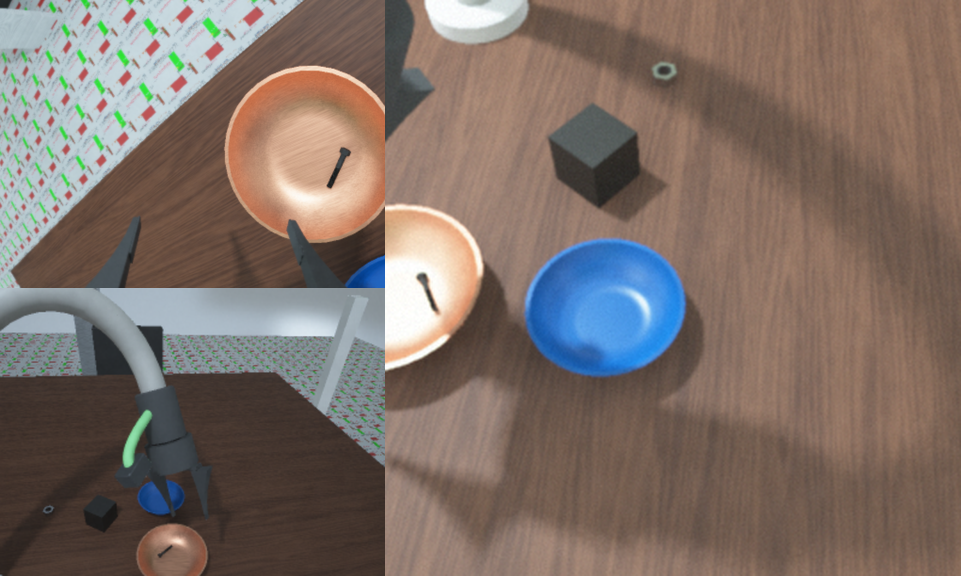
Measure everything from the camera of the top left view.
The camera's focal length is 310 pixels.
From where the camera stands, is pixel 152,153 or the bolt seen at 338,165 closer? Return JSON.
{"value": "bolt seen at 338,165"}
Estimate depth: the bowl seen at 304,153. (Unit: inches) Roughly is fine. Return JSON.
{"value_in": 9}
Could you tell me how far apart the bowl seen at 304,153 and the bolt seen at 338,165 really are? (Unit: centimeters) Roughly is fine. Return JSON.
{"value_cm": 3}
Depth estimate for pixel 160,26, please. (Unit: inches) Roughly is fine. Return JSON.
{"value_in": 48}
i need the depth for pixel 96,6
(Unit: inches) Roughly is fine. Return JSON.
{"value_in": 54}
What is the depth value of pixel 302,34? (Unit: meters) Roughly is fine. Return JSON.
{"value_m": 0.23}
